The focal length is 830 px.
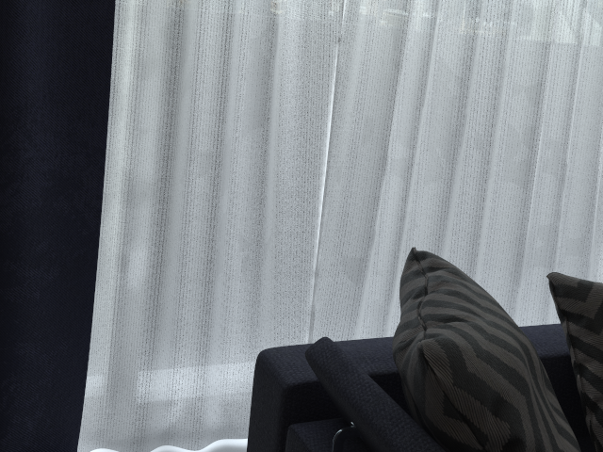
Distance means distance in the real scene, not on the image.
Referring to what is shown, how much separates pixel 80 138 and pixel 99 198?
0.15 metres

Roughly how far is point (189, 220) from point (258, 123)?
31 cm

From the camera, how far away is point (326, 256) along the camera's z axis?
7.67ft

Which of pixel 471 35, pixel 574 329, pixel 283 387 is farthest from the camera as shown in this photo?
pixel 471 35

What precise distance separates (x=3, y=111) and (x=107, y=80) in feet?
0.78

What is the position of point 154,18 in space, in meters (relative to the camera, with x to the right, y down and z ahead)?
(-0.36, -0.50, 1.98)

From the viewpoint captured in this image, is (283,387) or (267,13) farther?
(267,13)

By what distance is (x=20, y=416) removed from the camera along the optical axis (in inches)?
80.6

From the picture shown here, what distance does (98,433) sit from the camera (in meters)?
2.27

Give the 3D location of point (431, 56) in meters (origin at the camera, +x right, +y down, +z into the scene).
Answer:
(0.36, -0.47, 2.27)

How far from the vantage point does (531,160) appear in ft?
8.07

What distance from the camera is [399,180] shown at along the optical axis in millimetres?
2351

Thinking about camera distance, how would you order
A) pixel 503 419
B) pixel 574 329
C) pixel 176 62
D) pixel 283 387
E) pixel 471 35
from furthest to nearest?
1. pixel 471 35
2. pixel 176 62
3. pixel 574 329
4. pixel 283 387
5. pixel 503 419

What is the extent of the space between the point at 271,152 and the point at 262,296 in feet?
1.27

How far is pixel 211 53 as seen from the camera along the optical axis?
2056 millimetres

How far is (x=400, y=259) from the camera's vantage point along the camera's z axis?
2452 mm

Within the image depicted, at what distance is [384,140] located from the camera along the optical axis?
7.36 ft

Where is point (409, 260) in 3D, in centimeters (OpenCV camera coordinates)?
(22, 7, 170)

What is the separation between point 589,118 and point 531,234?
40cm

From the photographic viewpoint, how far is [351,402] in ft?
4.58

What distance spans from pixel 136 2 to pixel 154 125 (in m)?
0.30

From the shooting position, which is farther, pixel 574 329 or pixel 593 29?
pixel 593 29

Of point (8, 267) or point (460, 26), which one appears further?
point (460, 26)
